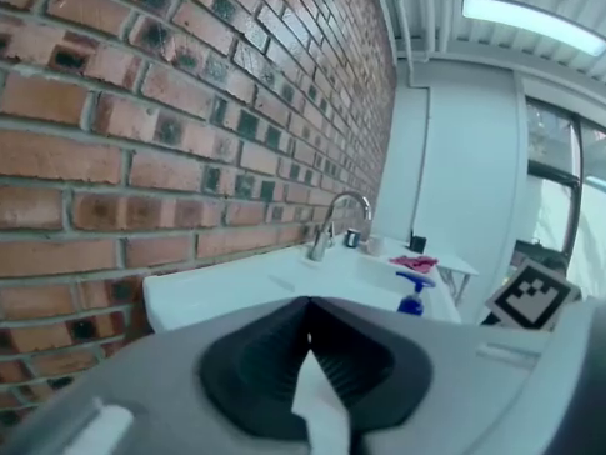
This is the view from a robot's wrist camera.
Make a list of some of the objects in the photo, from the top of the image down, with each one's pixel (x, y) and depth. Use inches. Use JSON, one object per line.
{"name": "chrome faucet", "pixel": [325, 235], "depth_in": 24.4}
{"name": "black cup", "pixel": [351, 236], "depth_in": 36.3}
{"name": "pink cloth", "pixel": [421, 264], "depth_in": 30.3}
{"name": "white sink", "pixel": [193, 296], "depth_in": 10.9}
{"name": "blue pump bottle", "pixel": [411, 304], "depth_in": 7.3}

